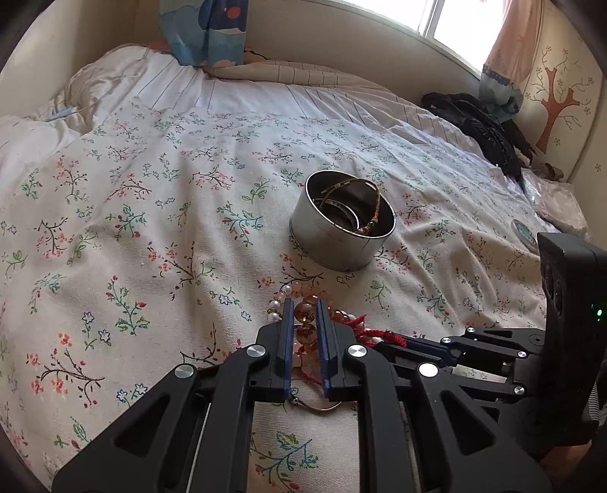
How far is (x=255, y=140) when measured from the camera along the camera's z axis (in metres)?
0.336

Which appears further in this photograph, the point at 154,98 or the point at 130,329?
the point at 154,98

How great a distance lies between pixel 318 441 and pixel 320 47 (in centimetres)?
117.6

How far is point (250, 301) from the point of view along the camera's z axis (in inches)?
6.89

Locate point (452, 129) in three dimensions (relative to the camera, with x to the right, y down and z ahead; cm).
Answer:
(59.0, -45.8, 68.9)

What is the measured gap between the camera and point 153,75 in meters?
0.402

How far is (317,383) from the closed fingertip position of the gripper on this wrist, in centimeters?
5.9

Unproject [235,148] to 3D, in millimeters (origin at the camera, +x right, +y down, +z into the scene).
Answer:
(-99, -147, 319)

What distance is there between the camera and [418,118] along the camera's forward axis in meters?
0.681

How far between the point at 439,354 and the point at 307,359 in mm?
91

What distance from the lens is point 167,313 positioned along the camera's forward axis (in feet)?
0.501

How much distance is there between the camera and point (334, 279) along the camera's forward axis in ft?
0.691

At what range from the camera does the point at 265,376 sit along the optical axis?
70 mm

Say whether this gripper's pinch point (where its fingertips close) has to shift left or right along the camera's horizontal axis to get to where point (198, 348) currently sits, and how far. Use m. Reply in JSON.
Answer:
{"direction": "left", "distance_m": 0.071}

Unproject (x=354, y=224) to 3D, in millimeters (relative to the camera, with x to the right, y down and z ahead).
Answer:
(57, -24, 243)

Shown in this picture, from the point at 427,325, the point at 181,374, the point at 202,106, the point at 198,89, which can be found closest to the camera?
the point at 181,374

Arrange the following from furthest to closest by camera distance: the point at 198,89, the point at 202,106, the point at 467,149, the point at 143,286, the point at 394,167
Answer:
the point at 467,149
the point at 198,89
the point at 202,106
the point at 394,167
the point at 143,286

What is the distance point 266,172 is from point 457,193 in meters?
0.352

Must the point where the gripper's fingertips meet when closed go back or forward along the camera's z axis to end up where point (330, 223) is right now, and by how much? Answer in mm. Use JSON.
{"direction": "forward", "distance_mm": 59}

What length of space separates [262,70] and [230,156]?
0.606 meters

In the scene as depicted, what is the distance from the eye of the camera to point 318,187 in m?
0.244

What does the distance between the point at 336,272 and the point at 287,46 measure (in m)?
1.018

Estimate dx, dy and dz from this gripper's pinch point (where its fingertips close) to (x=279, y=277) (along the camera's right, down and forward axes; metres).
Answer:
(-0.018, -0.010, 0.058)

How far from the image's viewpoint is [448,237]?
0.254 meters

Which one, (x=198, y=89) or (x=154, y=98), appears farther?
(x=198, y=89)

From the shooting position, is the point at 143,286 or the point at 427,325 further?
the point at 427,325

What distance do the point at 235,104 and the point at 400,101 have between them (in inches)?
24.37
